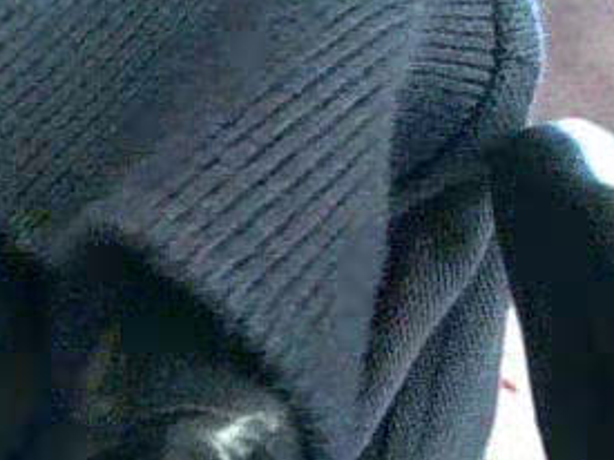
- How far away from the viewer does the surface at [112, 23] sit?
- Around 3.1 in.
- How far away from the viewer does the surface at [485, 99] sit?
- Around 3.6 in.
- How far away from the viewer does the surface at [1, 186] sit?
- Around 2.7 in.
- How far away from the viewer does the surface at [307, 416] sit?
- Around 2.6 in.
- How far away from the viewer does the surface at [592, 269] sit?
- Around 2.8 in.
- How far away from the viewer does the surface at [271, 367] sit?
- Around 2.6 in.
